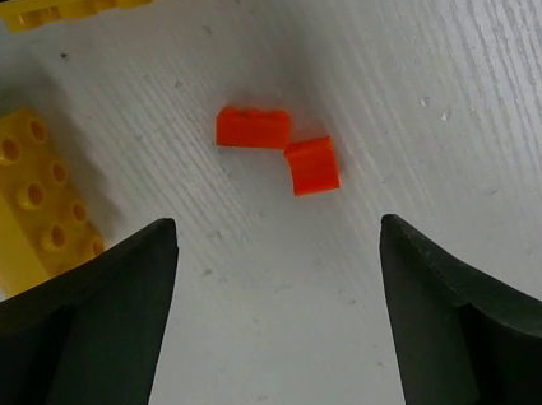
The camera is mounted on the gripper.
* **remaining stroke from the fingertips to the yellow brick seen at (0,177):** 1.2 cm
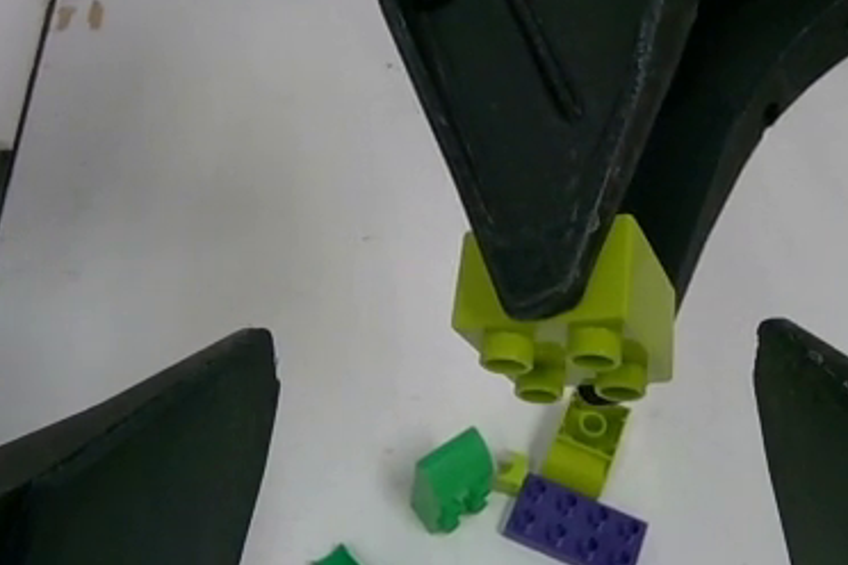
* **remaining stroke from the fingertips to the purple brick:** 8.7 cm
